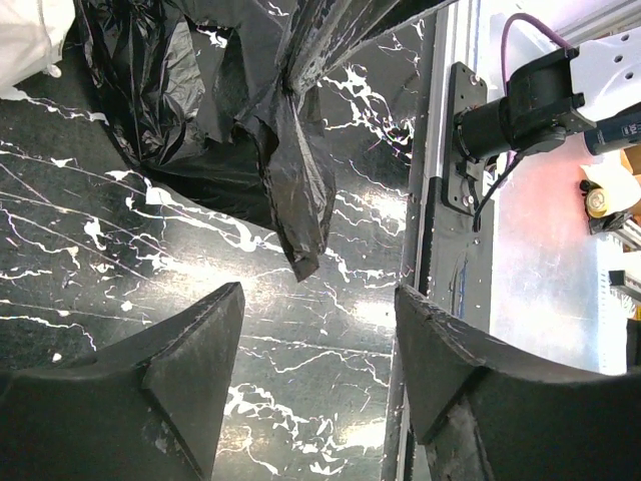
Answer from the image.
1. Project the fingertip-to-bag at (34, 25) vector onto the approach axis: how long is it?
a: 42.4 centimetres b: 24.0 centimetres c: 74.9 centimetres d: 13.6 centimetres
d
2. Left or right of the gripper: the bag at (34, 25)?
a: right b: left
b
